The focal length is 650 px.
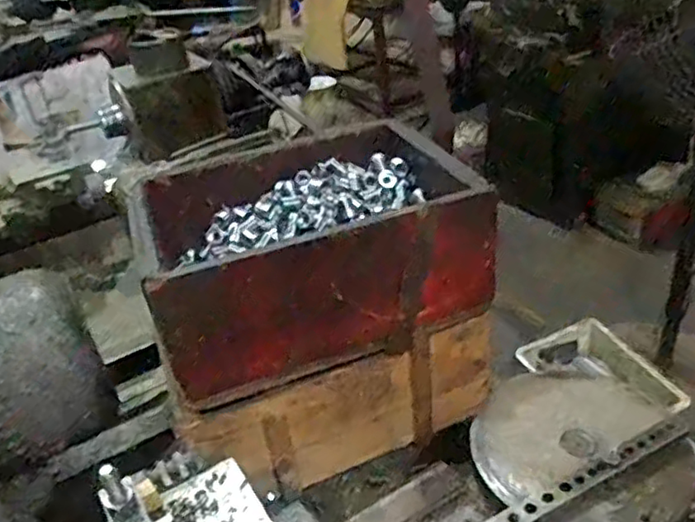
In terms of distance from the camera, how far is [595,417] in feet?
1.995

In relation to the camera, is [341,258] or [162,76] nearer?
[341,258]

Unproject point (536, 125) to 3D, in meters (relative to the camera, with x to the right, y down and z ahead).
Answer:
(0.757, -0.545, 2.591)

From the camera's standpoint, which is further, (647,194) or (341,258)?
(647,194)

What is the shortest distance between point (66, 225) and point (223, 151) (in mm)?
385

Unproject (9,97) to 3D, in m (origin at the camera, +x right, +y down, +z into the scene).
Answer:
(-1.348, -0.650, 2.576)

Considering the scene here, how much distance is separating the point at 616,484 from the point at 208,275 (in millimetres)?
393

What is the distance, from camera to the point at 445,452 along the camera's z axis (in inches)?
29.11

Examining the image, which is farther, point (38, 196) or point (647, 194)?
point (647, 194)

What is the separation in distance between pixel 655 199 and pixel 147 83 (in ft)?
6.067

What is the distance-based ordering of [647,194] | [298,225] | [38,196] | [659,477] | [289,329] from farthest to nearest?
[647,194] → [38,196] → [298,225] → [289,329] → [659,477]

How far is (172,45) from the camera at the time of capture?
4.074ft

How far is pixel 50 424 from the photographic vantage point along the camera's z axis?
62.7 cm

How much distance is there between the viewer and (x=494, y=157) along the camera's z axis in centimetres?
283.2

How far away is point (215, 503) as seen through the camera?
511 mm

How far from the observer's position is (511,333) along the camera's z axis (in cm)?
92.3

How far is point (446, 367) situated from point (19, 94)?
2484 mm

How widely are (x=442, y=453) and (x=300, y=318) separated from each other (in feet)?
0.824

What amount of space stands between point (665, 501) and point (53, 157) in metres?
1.135

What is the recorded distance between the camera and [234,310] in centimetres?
60.2

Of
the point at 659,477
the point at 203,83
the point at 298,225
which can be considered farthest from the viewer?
the point at 203,83

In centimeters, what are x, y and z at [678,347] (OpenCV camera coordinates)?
(94.6, 24.7, 184.8)

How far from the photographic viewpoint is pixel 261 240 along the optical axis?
0.705 meters
